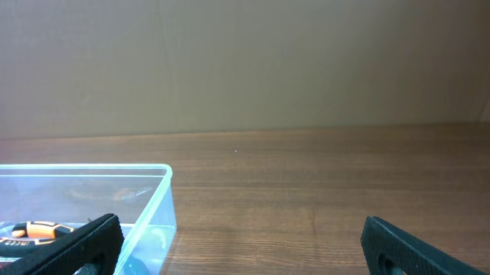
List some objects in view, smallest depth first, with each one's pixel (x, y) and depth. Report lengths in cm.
1. orange and black tool: [29, 236]; 31.5 cm
2. clear plastic bin: [140, 195]; 33.3 cm

